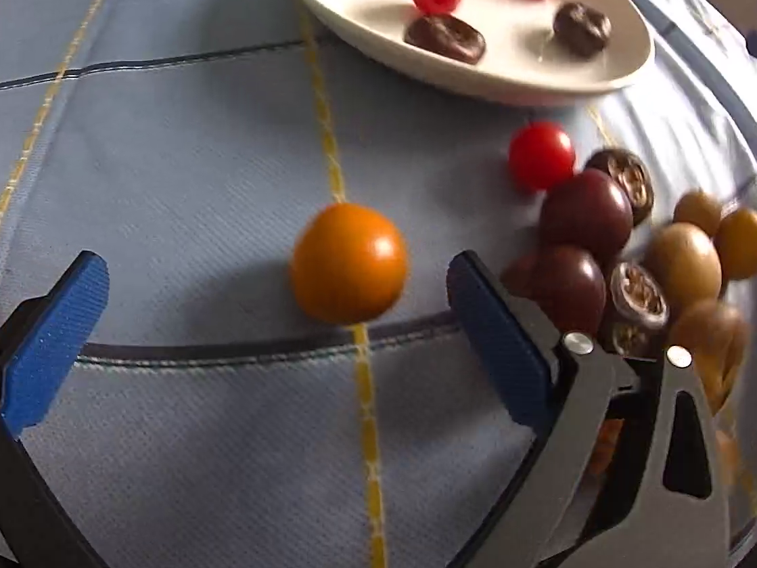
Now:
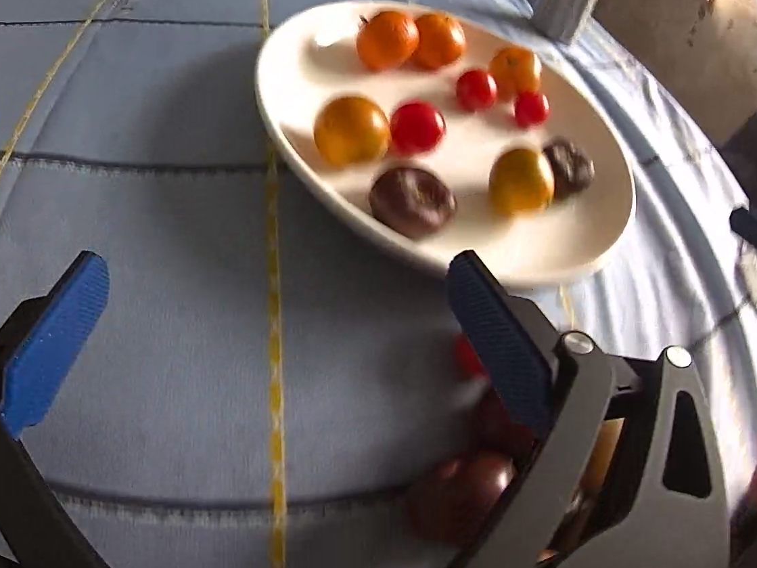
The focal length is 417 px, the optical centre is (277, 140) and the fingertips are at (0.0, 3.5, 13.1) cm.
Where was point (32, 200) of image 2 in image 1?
[89, 101]
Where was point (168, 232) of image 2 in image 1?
[222, 101]
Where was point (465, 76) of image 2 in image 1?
out of view
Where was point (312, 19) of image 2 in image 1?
out of view
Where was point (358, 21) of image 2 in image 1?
out of view
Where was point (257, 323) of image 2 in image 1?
[316, 161]
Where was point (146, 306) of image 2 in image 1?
[208, 162]
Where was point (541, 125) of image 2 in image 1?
out of view
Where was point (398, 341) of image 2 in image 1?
[454, 167]
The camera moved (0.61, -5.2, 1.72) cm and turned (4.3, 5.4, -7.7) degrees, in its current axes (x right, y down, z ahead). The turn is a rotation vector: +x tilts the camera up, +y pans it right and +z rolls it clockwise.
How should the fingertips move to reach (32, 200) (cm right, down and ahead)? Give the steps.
In image 1: (89, 101)
Lens distortion: too large to triangulate
Estimated depth ~ 19.0 cm
Right of the camera ~ -12.8 cm
Down from the camera ~ 3.1 cm
Offset = (right, down, depth) - fingertips = (-12.8, 3.1, 19.0) - (0.0, 3.5, 13.1) = (-12.8, -0.4, 5.9) cm
Is that point where the fingertips would close? no
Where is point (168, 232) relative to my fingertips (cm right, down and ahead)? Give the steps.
In image 1: (222, 101)
Lens distortion: small
Corrected for the turn = (222, 101) rotated by (-4.3, -5.4, 7.7) degrees = (186, 122)
Shift in y = 122 - 232 = -110 px
Pixels from centre = 122 - 140 = -18 px
Depth = (focal length * move down - pixels from centre * move ahead) / shift = (417 * (-5.2) - (-18) * 1.72) / (-110) = (-2168.4 - (-30.96)) / (-110) = -2137.44 / (-110) = 19.4 cm
Right of the camera ~ -5.3 cm
Down from the camera ~ 4.5 cm
Offset = (right, down, depth) - fingertips = (-5.3, 4.5, 19.4) - (0.0, 3.5, 13.1) = (-5.3, 1.0, 6.3) cm
Is that point where the fingertips would close? no
